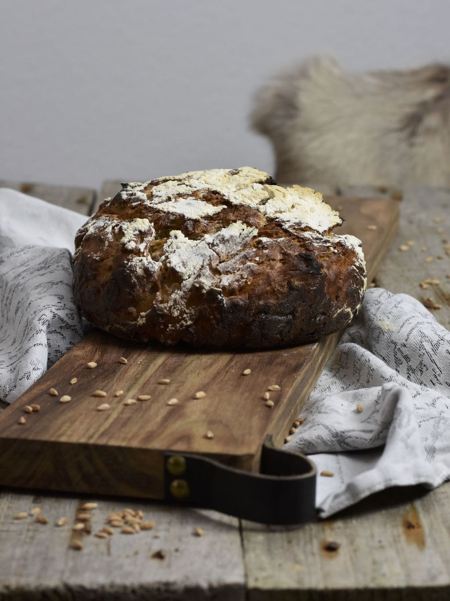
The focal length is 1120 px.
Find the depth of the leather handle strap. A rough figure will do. approx. 55 centimeters
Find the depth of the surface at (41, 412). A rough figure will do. approx. 60 centimeters
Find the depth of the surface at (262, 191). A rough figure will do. approx. 73 centimeters
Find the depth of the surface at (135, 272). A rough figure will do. approx. 68 centimeters
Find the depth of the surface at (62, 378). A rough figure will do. approx. 65 centimeters
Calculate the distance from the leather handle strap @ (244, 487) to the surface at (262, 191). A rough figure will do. approx. 24 centimeters
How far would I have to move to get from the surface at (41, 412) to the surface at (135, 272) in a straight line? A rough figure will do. approx. 11 centimeters
